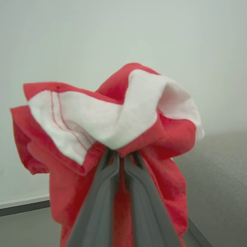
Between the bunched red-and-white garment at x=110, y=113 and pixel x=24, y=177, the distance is 653 millimetres.
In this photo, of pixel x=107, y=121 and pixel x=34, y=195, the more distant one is pixel x=34, y=195.
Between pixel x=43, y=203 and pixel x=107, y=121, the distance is 736 millimetres.
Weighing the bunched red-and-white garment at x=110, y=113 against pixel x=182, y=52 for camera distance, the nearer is the bunched red-and-white garment at x=110, y=113.
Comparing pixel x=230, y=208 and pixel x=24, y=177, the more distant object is pixel x=24, y=177.
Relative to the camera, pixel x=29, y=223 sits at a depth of 591 millimetres.
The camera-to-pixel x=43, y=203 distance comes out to 659 millimetres.
